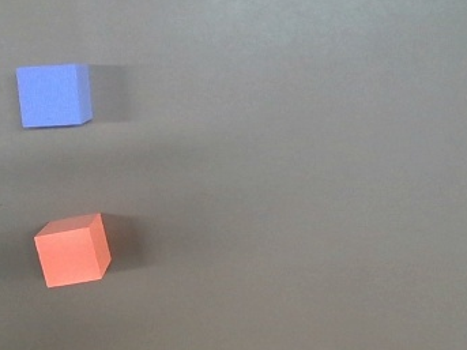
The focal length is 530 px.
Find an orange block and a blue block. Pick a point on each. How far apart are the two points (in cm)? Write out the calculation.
Orange block: pixel (74, 252), depth ≈ 58.4 cm
Blue block: pixel (52, 91), depth ≈ 53.8 cm
Offset in the image plane ≈ 17.0 cm
Depth offset = 58.4 - 53.8 = 4.6 cm
Distance = sqrt(offset in the image plane^2 + depth offset^2) = sqrt(17.0^2 + 4.6^2) = 17.6 cm
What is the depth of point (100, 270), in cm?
59.0
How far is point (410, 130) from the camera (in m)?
0.60
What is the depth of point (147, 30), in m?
0.58
